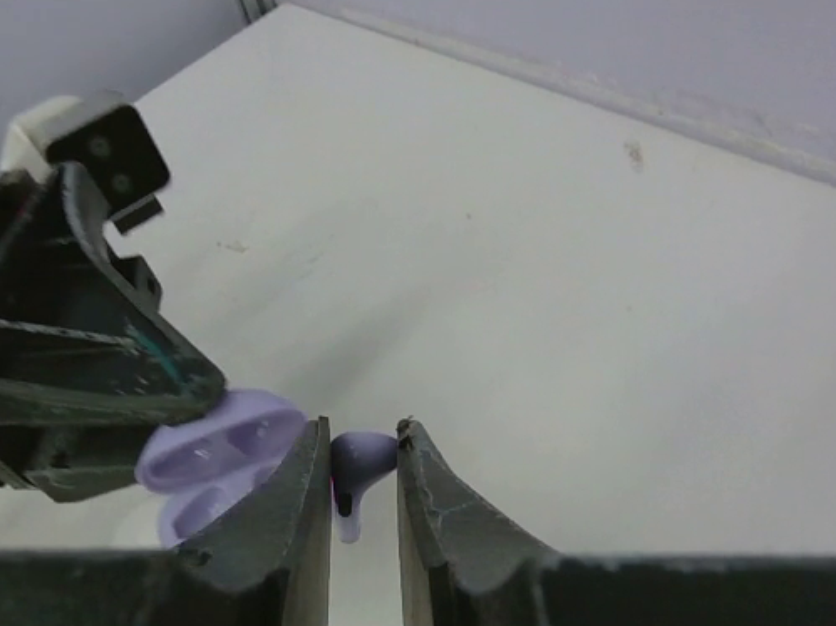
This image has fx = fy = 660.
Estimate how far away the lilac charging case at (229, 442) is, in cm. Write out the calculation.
Actual size ≈ 4.2 cm
Edges: (160, 493), (286, 401)
Apparent size = sqrt((286 - 160)^2 + (493 - 401)^2) = 156 px
Depth = focal length * actual size / apparent size = 660 * 4.2 / 156 = 17.8 cm
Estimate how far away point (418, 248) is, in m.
0.447
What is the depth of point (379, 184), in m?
0.494
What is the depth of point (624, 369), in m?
0.360
